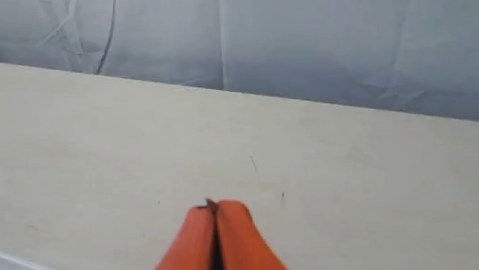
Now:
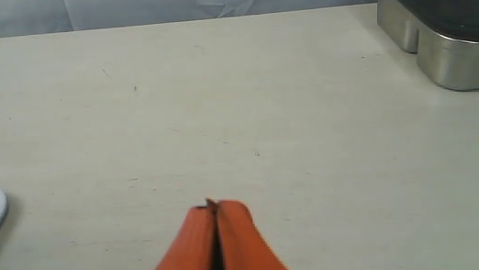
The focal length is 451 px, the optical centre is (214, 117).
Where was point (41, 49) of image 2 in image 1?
[192, 109]
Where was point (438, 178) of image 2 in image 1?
out of view
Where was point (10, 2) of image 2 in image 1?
[170, 44]
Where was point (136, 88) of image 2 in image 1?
[283, 197]
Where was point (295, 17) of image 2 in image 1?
[472, 134]
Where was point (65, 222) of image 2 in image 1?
out of view
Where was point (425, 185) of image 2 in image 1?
out of view
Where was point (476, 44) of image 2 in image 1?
out of view
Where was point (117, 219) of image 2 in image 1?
out of view
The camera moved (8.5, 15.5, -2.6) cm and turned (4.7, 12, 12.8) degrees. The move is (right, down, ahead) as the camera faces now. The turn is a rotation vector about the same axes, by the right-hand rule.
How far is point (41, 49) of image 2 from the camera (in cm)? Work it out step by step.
In image 1: (192, 109)
Lens distortion: small
Corrected for the turn = (192, 109) rotated by (-4.7, -12, -12.8) degrees = (98, 162)
Disparity in y = 162 - 49 = 113 px
Pixels from centre = 162 - 117 = 45 px
Depth = (focal length * move down - pixels from centre * move ahead) / disparity = (451 * 15.5 - 45 * (-2.6)) / 113 = (6990.5 - (-117)) / 113 = 7107.5 / 113 = 62.9 cm
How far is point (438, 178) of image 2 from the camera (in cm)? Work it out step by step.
In image 1: out of view, so can't triangulate
Depth ~ 37.1 cm
